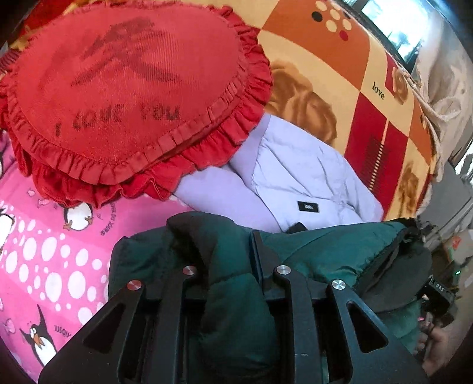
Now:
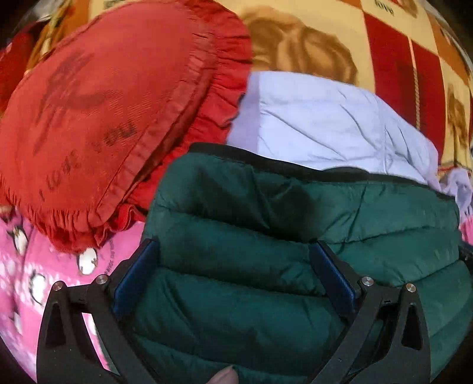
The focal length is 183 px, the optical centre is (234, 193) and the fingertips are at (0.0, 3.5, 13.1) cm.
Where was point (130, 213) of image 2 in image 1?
[146, 184]
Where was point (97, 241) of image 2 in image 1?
[99, 199]
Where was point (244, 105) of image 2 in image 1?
[252, 135]
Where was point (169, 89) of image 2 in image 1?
[211, 99]
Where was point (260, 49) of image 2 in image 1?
[274, 97]
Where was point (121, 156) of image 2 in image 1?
[160, 132]
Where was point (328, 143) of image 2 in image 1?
[302, 181]
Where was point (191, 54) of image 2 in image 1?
[232, 80]
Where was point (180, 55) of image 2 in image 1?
[225, 76]
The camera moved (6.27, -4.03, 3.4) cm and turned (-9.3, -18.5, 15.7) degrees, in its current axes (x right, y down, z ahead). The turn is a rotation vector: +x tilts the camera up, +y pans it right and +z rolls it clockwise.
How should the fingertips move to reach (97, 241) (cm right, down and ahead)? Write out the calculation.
In image 1: (99, 199)
Lens distortion: too large to triangulate
Estimated depth ≈ 14.3 cm
Right of the camera ≈ -14.0 cm
Down from the camera ≈ 4.9 cm
Offset = (right, down, depth) - fingertips = (-14.0, 4.9, 14.3) - (0.0, 3.5, 13.1) = (-14.0, 1.4, 1.2) cm
Between the fingers? no
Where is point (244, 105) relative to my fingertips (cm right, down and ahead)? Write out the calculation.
In image 1: (252, 135)
Lens distortion: small
With the camera's turn undone = (252, 135) rotated by (9.3, 18.5, -15.7) degrees = (295, 82)
Shift in x = 295 - 244 = 51 px
Pixels from centre = 295 - 234 = 61 px
Depth = (focal length * move right - pixels from centre * move ahead) / shift = (183 * 6.27 - 61 * 3.4) / 51 = (1147.41 - 207.4) / 51 = 940.01 / 51 = 18.4 cm
Right of the camera ≈ 1.1 cm
Down from the camera ≈ -9.6 cm
Offset = (right, down, depth) - fingertips = (1.1, -9.6, 18.4) - (0.0, 3.5, 13.1) = (1.1, -13.1, 5.3) cm
Between the fingers? no
